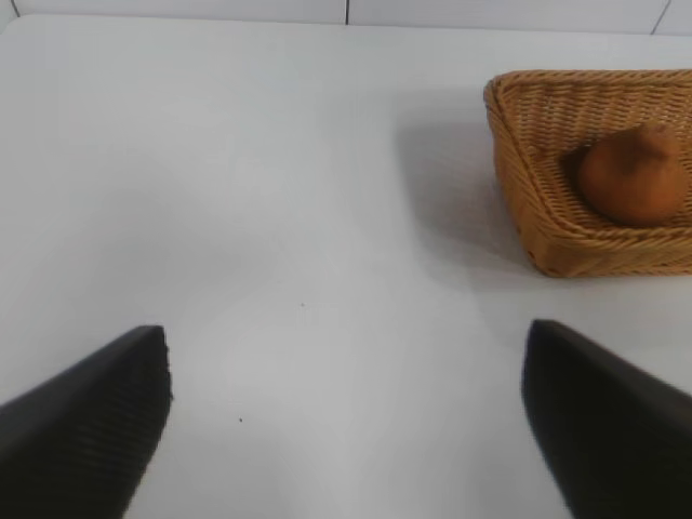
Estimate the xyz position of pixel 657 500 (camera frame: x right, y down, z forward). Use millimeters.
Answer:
(41, 35, 76)

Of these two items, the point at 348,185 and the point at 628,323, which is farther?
the point at 348,185

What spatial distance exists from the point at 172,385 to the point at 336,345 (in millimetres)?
111

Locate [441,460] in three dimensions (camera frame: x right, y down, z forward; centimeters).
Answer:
(5.4, 13.2, 34.4)

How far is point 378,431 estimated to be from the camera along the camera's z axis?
35.3cm

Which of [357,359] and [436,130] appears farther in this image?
[436,130]

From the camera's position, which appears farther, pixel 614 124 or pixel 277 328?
pixel 614 124

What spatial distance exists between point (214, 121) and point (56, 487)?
1.614 feet

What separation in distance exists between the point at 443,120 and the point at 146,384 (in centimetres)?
49.4

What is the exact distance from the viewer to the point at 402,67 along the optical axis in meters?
0.620

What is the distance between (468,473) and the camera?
0.340m

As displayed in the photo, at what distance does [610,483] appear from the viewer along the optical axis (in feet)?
0.296

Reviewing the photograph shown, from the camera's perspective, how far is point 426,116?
0.565 meters

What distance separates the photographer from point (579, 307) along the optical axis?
423mm

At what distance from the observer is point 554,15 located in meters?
0.685

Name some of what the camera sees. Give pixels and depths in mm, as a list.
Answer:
- orange (633, 178): 446 mm
- basket (541, 231): 394 mm

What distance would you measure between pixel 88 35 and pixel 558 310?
0.566 metres

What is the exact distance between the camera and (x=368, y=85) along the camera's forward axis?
59.3cm
